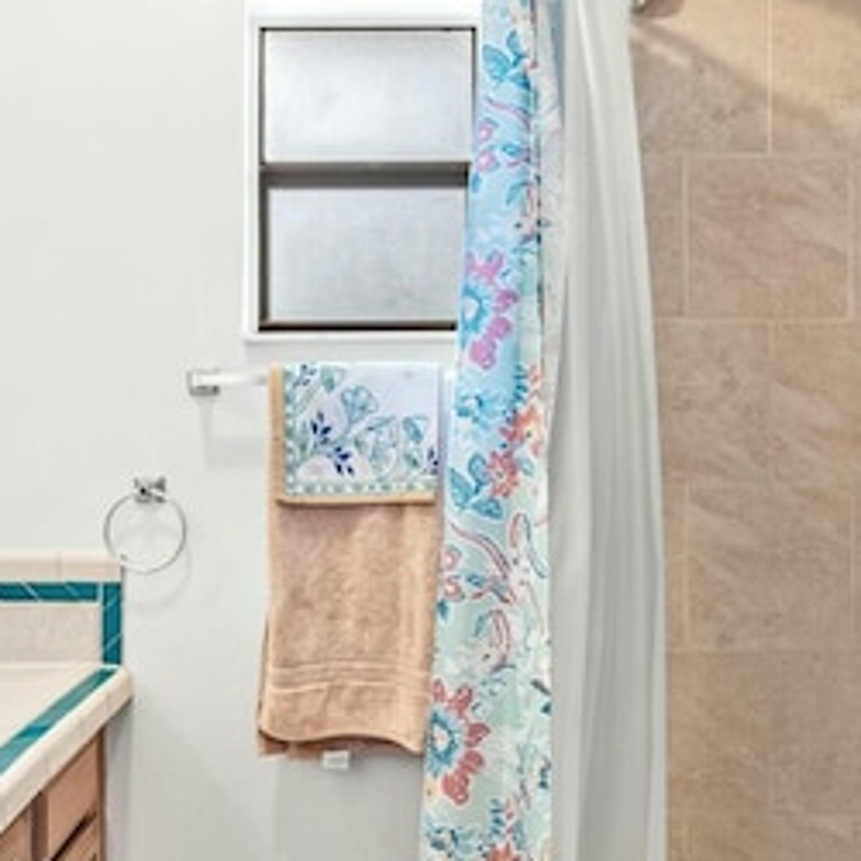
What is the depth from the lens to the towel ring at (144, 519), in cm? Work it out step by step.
Edge pixels: (144, 475), (144, 575)
Real size across the line of sight ≈ 19.3 cm
Size in pixels = 575 - 475 = 100 px
Focal length ≈ 1000 px
Distance = focal length × real size / size in pixels = 1000 × 19.3 / 100 = 193.0 cm
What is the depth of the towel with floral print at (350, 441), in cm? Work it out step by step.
Edge pixels: (280, 432), (444, 432)
Real size across the line of sight ≈ 30.0 cm
Size in pixels = 444 - 280 = 164 px
Distance = focal length × real size / size in pixels = 1000 × 30.0 / 164 = 182.9 cm
